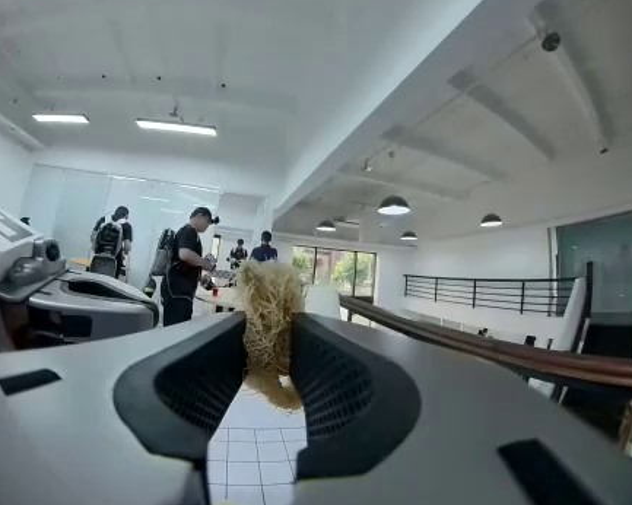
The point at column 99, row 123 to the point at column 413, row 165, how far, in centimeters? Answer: Best guess: 681.8cm.
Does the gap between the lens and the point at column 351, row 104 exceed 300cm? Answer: No
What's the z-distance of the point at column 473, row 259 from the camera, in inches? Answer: It's about 219.6in away.
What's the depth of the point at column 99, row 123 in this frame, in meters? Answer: Depth: 2.588m.
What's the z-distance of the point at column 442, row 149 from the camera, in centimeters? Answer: It's 405.2cm away.
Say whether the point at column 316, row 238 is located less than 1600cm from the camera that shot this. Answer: Yes
